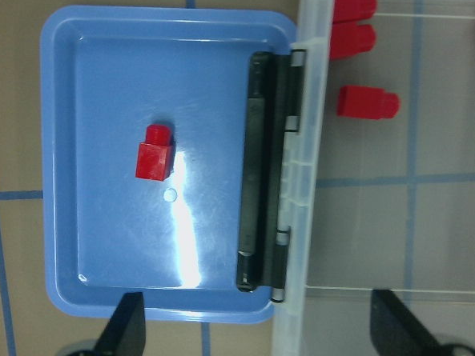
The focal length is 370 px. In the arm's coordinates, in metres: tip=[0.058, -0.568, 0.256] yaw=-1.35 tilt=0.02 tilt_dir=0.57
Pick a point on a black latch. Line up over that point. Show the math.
Black latch: pixel (264, 172)
Where the gripper would land: (245, 230)
Offset right in the image ≈ 0.015 m
Offset up in the image ≈ 0.042 m
Image right, in the arm's axes = (cos(yaw), sin(yaw)) = (cos(-1.35), sin(-1.35)) = (0.219, -0.976)
Image up, in the arm's axes = (-sin(yaw), cos(yaw)) = (0.976, 0.219)
Move = offset right × image right + offset up × image up = 0.015 × (0.219, -0.976) + 0.042 × (0.976, 0.219) = (0.044, -0.005) m
Target = tip + move = (0.058, -0.568) + (0.044, -0.005) = (0.102, -0.573) m
Distance to move = √(0.044² + (-0.005)²) = 0.044 m
Lined up before moving (within 0.02 m)? 0.044 ≥ 0.02, so no
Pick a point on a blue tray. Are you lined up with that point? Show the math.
Blue tray: pixel (96, 237)
Where the gripper would land: (245, 230)
Offset right in the image ≈ -0.165 m
Offset up in the image ≈ -0.045 m
Image right, in the arm's axes = (cos(yaw), sin(yaw)) = (cos(-1.35), sin(-1.35)) = (0.219, -0.976)
Image up, in the arm's axes = (-sin(yaw), cos(yaw)) = (0.976, 0.219)
Move = offset right × image right + offset up × image up = -0.165 × (0.219, -0.976) + (-0.045) × (0.976, 0.219) = (-0.080, 0.151) m
Target = tip + move = (0.058, -0.568) + (-0.080, 0.151) = (-0.022, -0.417) m
Distance to move = √((-0.080)² + 0.151²) = 0.171 m
Lined up (within 0.02 m)? 0.171 ≥ 0.02, so no
